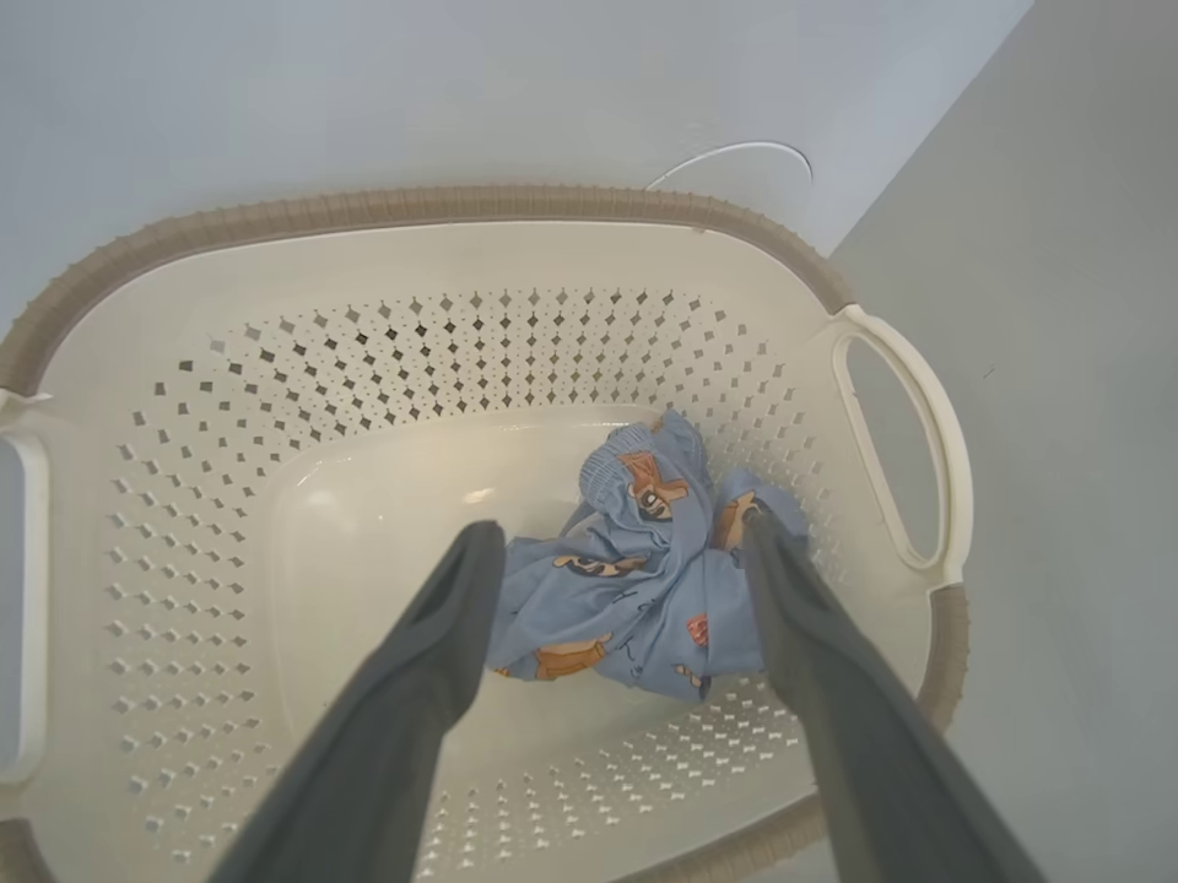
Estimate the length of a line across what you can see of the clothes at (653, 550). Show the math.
Physical size ≈ 12.9 cm
Edge pixels: (612, 678), (693, 427)
Size in pixels = √((693 − 612)² + (678 − 427)²) = 264 px
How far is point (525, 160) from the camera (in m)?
0.23
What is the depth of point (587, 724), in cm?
28.6
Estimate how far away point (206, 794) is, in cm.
19.5
